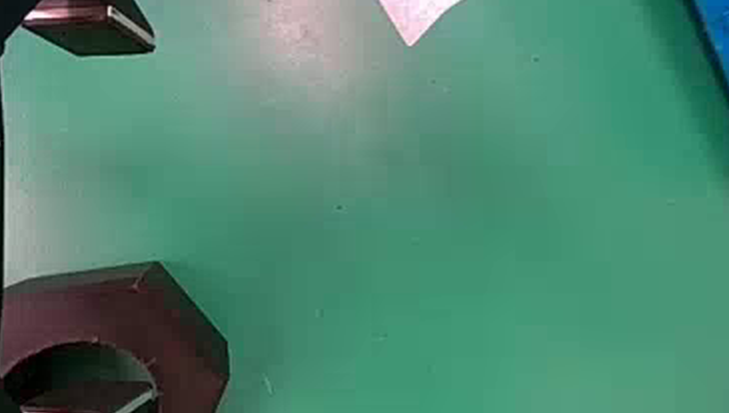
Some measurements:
Would you say the black nut seen at x=180, y=354 lies more than 380 millimetres from where the camera is? no
Does the spot at pixel x=448, y=196 fall at a range of less than 500 millimetres from the camera? yes
How far apart, point to point, are the spot at pixel x=490, y=246 and the black nut seen at x=180, y=354? Measure in millimeters. Spell it out. one hundred seventy-five millimetres
